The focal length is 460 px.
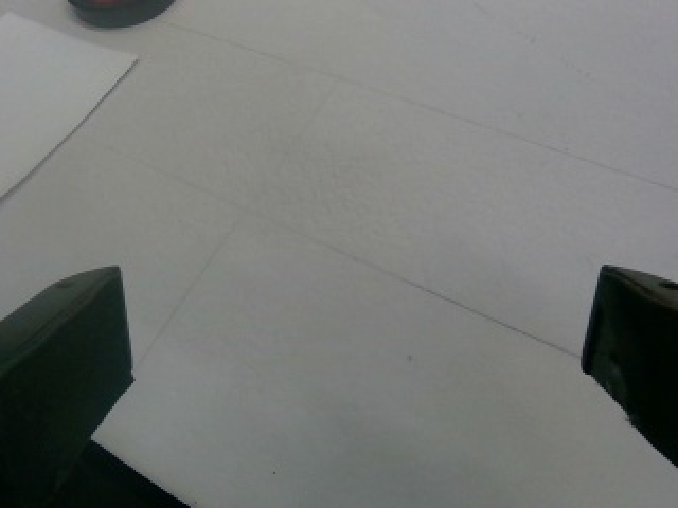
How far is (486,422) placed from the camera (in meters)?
0.163

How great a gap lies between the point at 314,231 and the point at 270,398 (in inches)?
2.83

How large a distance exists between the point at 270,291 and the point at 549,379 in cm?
11.0

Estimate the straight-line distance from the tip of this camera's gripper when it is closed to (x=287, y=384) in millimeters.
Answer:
74

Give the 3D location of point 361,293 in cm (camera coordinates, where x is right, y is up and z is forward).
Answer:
(0.9, -1.6, 18.6)

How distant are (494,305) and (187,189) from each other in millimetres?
143

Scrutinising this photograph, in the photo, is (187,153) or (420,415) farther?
(187,153)

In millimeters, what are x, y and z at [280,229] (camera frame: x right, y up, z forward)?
(-26, 11, 200)

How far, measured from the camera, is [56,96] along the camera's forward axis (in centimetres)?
23.9

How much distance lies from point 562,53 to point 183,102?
201 mm

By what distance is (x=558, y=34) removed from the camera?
0.255m

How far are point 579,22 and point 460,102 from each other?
9.3cm

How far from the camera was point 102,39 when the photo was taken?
0.853 feet

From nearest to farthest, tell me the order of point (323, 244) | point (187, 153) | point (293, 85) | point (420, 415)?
point (420, 415), point (323, 244), point (187, 153), point (293, 85)

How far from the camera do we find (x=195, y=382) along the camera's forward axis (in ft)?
0.556

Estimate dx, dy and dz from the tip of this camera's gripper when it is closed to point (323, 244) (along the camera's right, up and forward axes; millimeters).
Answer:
(-9, 10, 84)

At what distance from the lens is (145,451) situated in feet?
0.519

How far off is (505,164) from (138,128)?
0.179 metres

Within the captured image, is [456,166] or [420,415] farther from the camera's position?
[456,166]

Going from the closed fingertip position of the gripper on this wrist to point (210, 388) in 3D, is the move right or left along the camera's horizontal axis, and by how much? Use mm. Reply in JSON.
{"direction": "left", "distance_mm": 50}

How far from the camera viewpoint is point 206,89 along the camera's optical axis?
0.786ft

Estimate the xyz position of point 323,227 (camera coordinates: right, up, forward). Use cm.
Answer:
(-0.7, 1.1, 20.0)

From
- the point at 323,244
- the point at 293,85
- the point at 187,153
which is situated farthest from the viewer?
the point at 293,85

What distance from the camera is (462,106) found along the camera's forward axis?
232mm

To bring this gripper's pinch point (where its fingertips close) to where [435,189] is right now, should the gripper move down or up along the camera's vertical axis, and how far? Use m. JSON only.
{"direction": "up", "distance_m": 0.035}

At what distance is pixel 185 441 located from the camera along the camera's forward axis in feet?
0.525
